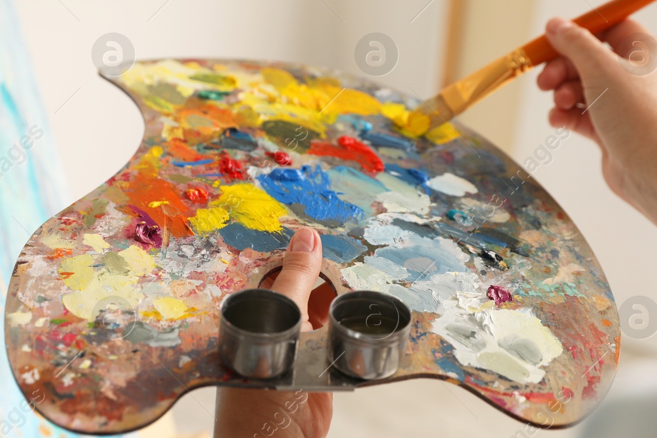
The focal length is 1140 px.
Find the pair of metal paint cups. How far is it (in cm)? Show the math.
Pixel: (280, 333)
Edge pixels: (221, 333), (406, 333)
Span in pixels = 406 − 221 = 185 px
Real span ≈ 9.3 cm
Depth = focal length × real span / span in pixels = 1140 × 9.3 / 185 = 57.3 cm
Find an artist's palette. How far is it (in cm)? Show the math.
Pixel: (241, 219)
Edge pixels: (27, 245), (595, 258)
Span in pixels = √((595 − 27)² + (258 − 245)²) = 568 px
Real span ≈ 33.2 cm
Depth = focal length × real span / span in pixels = 1140 × 33.2 / 568 = 66.6 cm
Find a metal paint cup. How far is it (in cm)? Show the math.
Pixel: (259, 332)
Edge pixels: (258, 289), (260, 377)
Span in pixels = √((260 − 258)² + (377 − 289)²) = 88 px
Real span ≈ 4.4 cm
Depth = focal length × real span / span in pixels = 1140 × 4.4 / 88 = 57.0 cm
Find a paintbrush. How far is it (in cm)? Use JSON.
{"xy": [544, 50], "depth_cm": 79.4}
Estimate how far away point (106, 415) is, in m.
0.558
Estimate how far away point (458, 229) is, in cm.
69.7
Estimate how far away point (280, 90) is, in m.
0.824
